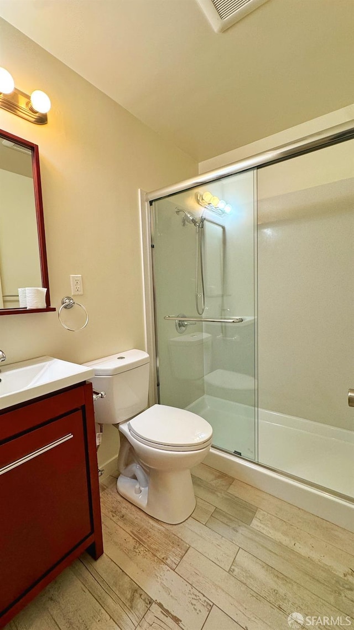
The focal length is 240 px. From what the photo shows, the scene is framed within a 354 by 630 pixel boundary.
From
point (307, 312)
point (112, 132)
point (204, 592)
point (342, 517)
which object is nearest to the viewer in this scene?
point (204, 592)

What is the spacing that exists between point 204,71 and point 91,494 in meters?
2.14

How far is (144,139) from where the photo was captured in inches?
67.4

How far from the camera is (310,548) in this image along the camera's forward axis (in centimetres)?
110

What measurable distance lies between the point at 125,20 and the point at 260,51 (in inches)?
26.2

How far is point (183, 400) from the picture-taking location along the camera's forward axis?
2.04 metres

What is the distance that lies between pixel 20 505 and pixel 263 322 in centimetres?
186

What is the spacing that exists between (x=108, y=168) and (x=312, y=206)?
1.43 m

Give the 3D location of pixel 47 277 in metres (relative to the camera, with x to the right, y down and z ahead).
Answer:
(-0.62, -0.18, 1.18)

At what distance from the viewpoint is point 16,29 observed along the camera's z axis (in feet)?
3.52

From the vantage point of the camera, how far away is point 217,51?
4.02 feet

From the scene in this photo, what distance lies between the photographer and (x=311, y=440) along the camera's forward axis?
1.74 metres

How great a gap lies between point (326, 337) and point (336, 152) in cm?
128

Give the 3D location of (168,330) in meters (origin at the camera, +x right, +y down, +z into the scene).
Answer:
(-0.06, 0.12, 1.95)

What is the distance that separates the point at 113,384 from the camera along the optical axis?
1284mm

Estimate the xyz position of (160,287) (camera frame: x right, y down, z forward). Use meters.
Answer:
(-0.13, -0.21, 1.88)

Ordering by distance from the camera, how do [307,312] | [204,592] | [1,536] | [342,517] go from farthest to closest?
[307,312]
[342,517]
[204,592]
[1,536]

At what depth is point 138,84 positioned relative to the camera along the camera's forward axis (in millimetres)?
1390

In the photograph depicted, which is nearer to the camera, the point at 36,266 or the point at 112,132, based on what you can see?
the point at 36,266

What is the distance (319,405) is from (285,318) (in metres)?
0.69

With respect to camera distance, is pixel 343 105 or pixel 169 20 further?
pixel 343 105

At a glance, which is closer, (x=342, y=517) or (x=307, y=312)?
(x=342, y=517)

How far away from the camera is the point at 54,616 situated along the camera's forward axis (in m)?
0.88
